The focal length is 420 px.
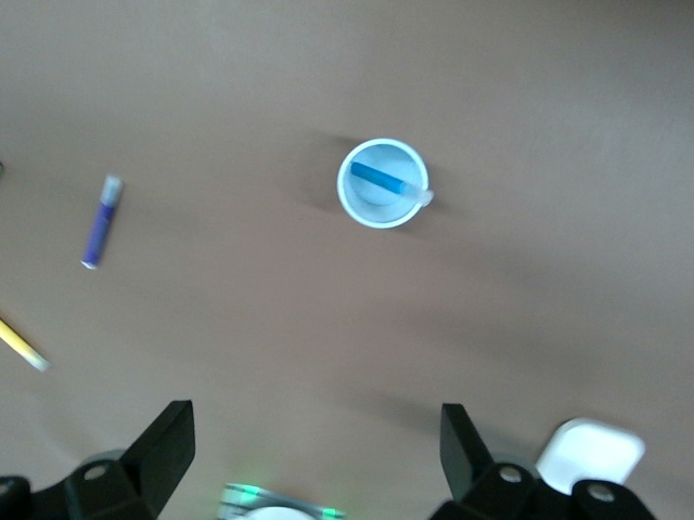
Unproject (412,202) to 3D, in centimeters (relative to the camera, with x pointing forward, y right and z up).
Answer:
(44.7, 6.7, 6.3)

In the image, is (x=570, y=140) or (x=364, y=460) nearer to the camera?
(x=570, y=140)

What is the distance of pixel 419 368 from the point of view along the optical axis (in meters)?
0.596

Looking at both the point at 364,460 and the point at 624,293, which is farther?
the point at 364,460

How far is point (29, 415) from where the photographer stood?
66.5cm

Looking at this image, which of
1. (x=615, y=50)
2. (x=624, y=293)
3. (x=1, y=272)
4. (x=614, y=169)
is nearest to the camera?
(x=615, y=50)

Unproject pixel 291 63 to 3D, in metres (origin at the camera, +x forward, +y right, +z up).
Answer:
(0.477, -0.067, 0.227)

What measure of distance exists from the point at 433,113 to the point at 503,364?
353 mm

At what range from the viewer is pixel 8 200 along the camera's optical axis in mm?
550

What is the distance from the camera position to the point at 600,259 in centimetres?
53.0

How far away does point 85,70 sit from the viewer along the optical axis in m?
0.492

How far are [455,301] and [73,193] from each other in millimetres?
522

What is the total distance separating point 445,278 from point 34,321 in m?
0.593

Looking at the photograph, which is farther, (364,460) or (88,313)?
(364,460)

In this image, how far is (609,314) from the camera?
0.553 m

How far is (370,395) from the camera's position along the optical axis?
2.019 ft

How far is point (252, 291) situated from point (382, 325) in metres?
0.184

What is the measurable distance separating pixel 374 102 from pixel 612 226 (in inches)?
12.98

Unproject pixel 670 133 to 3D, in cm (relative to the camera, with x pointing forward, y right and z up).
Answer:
(47.7, 36.8, 14.7)

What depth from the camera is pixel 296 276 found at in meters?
0.561

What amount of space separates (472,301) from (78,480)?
51.1 centimetres

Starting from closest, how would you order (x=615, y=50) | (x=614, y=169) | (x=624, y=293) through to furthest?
(x=615, y=50) → (x=614, y=169) → (x=624, y=293)

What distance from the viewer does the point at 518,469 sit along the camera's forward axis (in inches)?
4.17
